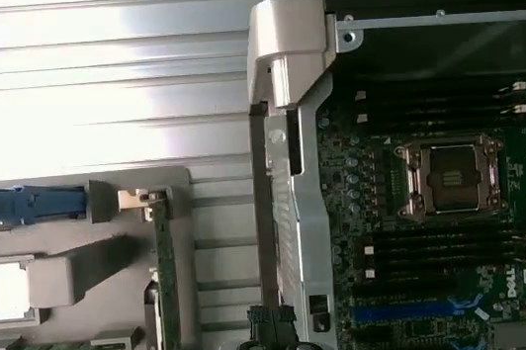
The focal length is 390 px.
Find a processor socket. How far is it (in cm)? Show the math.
Position in the image: (452, 171)
Edges: (408, 181), (497, 174)
Apparent size = √((497 - 408)² + (181 - 174)²) = 89 px
Physical size ≈ 8.3 cm
Distance from the camera = focal length × physical size / apparent size = 390 × 8.3 / 89 = 36.4 cm
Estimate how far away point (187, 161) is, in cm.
37.2
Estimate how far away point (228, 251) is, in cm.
37.0
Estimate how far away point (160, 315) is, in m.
0.29
